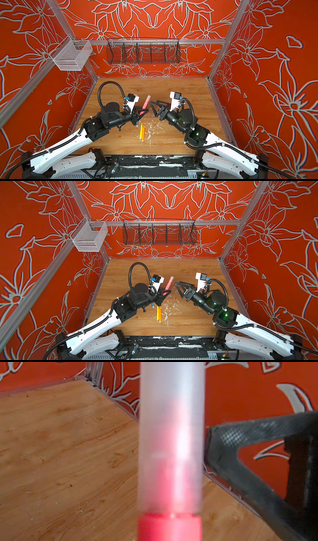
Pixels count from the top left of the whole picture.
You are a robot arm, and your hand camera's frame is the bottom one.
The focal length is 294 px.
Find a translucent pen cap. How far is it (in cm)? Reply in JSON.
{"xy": [171, 425], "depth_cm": 6.2}
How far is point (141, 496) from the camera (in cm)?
6.5
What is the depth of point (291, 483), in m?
0.150
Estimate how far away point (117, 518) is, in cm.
52.7
